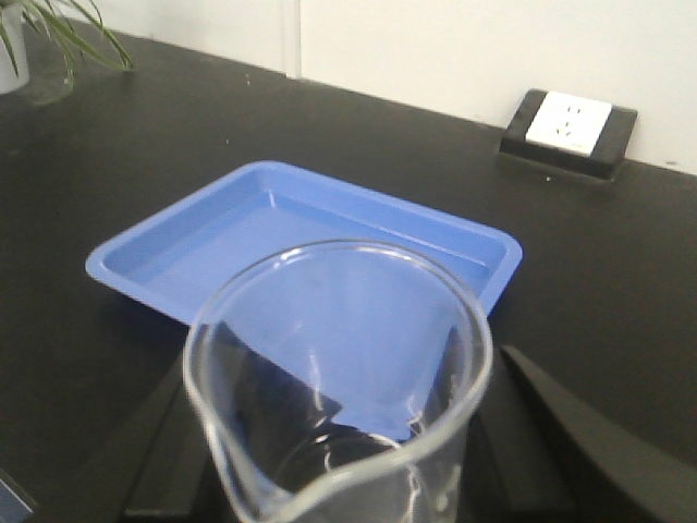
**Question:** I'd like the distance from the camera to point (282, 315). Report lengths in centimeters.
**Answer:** The distance between the lens and point (282, 315) is 13.0 cm.

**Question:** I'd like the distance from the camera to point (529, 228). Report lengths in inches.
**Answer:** Measured from the camera, point (529, 228) is 23.5 in away.

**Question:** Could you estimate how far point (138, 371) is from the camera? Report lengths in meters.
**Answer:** In this image, the depth of point (138, 371) is roughly 0.409 m.

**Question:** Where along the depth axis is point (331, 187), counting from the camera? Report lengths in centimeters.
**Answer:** From the lens, point (331, 187) is about 59.4 cm away.

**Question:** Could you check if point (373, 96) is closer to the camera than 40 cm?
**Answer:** no

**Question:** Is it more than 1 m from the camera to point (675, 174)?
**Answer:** no

